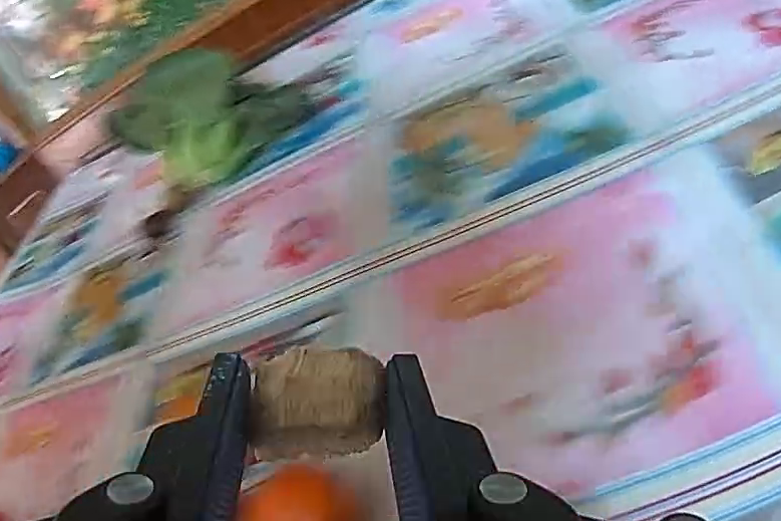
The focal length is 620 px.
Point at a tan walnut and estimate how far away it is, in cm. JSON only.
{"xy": [317, 404], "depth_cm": 11.0}
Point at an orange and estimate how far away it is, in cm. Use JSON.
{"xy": [297, 512], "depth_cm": 16.7}
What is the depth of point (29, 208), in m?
1.461
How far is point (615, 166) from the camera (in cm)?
23.7
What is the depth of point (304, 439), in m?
0.111
